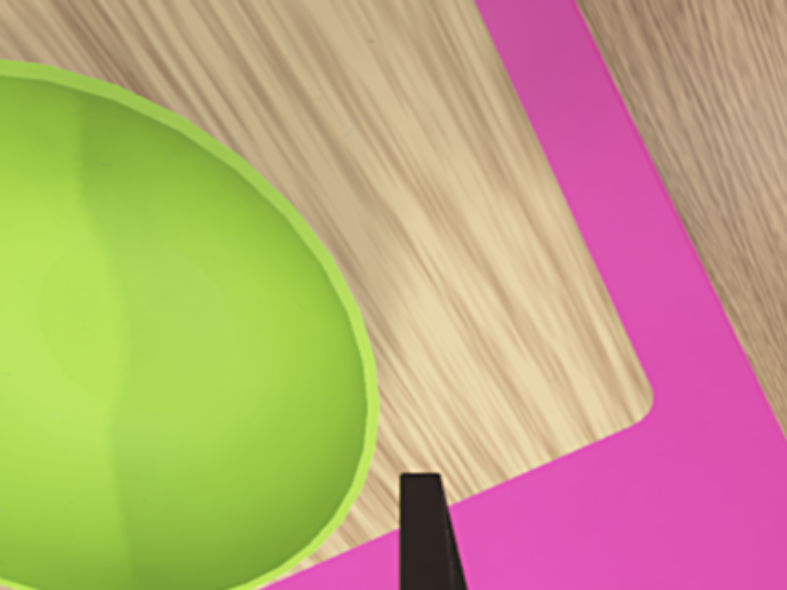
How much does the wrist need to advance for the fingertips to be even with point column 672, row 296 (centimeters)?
11.3 cm

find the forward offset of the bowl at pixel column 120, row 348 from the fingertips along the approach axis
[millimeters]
106 mm

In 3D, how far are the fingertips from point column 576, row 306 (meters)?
0.153 m

